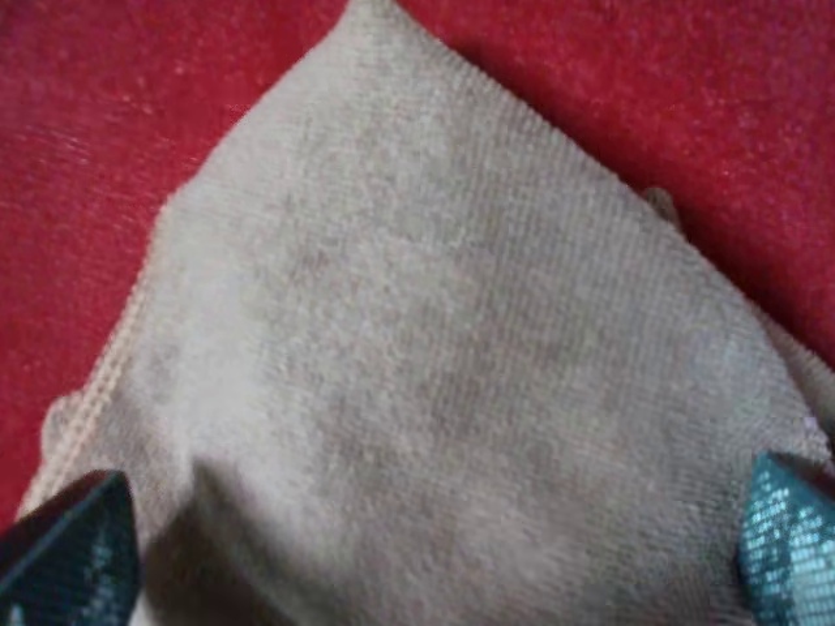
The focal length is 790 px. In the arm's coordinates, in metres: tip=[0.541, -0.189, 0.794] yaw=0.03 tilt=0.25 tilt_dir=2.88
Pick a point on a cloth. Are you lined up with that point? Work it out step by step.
Cloth: at (431, 354)
Going straight down, the gripper lands at: (436, 511)
Error right in the picture ~ -0.002 m
Error up in the picture ~ 0.023 m
Picture right, in the arm's axes = (cos(yaw), sin(yaw)) = (cos(0.03), sin(0.03)) = (1.000, 0.030)
Picture up, in the arm's axes = (-sin(yaw), cos(yaw)) = (-0.030, 1.000)
Move = error right * picture right + error up * picture up = -0.002 * (1.000, 0.030) + 0.023 * (-0.030, 1.000) = (-0.003, 0.023) m
Target = tip + move = (0.541, -0.189) + (-0.003, 0.023) = (0.538, -0.166) m
Length of the move = sqrt((-0.003)**2 + 0.023**2) = 0.023 m
Lined up (within 0.02 m)? 0.023 >= 0.02, so no
